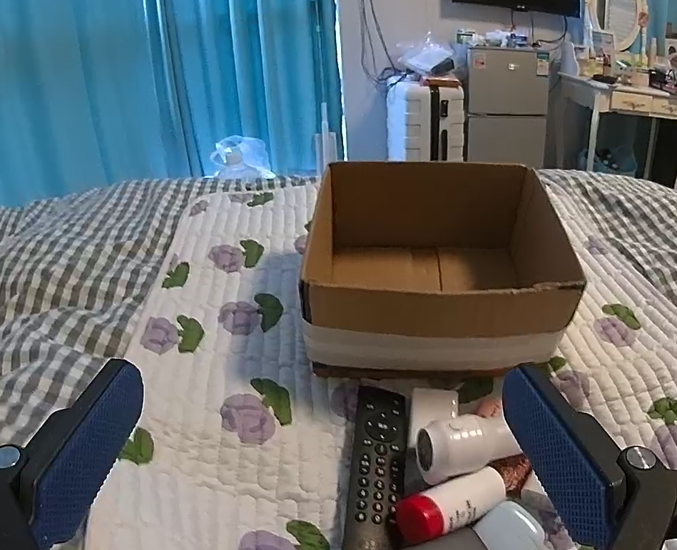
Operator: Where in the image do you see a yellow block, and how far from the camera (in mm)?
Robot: I can't tell, because I don't see any yellow block.
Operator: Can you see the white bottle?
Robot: Yes.
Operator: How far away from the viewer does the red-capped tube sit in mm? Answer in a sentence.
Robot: Seen from the camera, the red-capped tube lies at a depth of 257 millimeters.
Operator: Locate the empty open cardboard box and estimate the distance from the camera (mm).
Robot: (x=439, y=301), 298 millimeters
